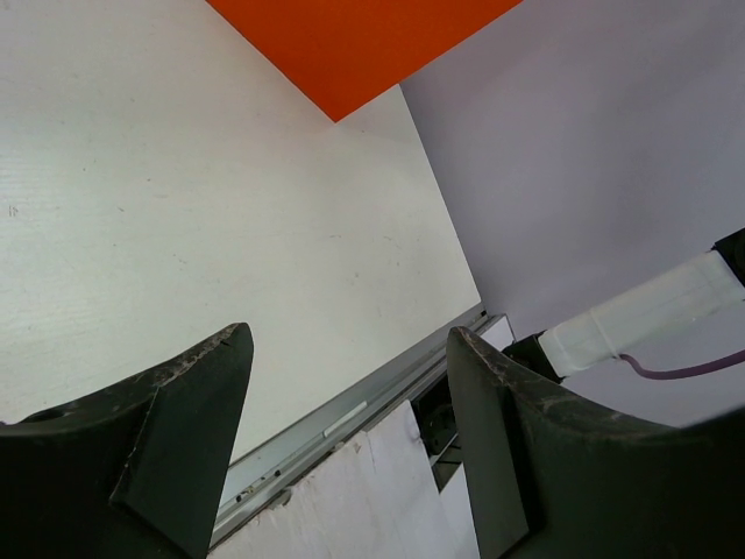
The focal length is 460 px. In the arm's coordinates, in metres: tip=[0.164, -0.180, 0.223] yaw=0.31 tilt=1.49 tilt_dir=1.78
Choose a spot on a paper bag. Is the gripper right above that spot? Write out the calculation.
Paper bag: pixel (349, 47)
Spot straight below the gripper: (70, 431)
Offset right in the picture ≈ 0.110 m
Offset up in the picture ≈ 0.423 m
Picture right, in the arm's axes = (cos(yaw), sin(yaw)) = (cos(0.31), sin(0.31)) = (0.952, 0.305)
Picture up, in the arm's axes = (-sin(yaw), cos(yaw)) = (-0.305, 0.952)
Move = offset right × picture right + offset up × picture up = 0.110 × (0.952, 0.305) + 0.423 × (-0.305, 0.952) = (-0.024, 0.436) m
New position = tip + move = (0.164, -0.180) + (-0.024, 0.436) = (0.140, 0.256) m
Length of the move = √((-0.024)² + 0.436²) = 0.437 m
Lined up (within 0.02 m)? 0.437 ≥ 0.02, so no
